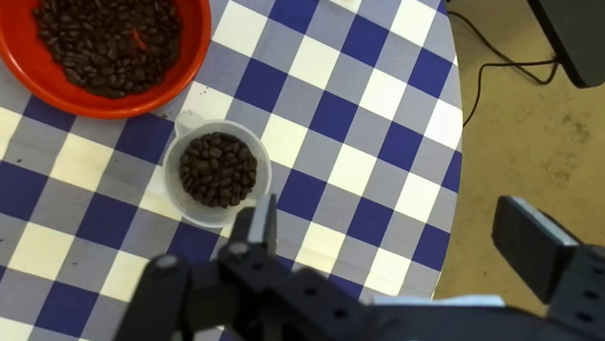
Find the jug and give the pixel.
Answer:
(197, 212)

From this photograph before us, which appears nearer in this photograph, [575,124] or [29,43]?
[29,43]

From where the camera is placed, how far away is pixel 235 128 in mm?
362

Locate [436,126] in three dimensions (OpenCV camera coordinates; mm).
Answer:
(148, -49, 437)

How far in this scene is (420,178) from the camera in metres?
0.44

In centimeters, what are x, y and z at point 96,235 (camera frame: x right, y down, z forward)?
(-19.2, 6.1, 37.6)

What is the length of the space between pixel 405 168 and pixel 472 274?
1.08 metres

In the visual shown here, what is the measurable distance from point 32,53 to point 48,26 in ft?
0.09

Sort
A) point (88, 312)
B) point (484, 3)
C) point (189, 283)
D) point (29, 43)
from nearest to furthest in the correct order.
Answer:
point (189, 283), point (29, 43), point (88, 312), point (484, 3)

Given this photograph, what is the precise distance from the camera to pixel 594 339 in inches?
3.01

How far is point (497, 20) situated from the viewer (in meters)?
1.29

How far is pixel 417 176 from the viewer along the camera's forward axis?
0.44 metres

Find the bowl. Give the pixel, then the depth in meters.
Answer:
[13,38], 0.310 meters

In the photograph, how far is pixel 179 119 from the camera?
1.260 feet

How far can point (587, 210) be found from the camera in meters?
1.40

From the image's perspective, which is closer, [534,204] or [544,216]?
[544,216]

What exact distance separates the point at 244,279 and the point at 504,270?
4.831 feet

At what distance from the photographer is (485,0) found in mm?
1279

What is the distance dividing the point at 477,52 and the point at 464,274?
2.414 ft
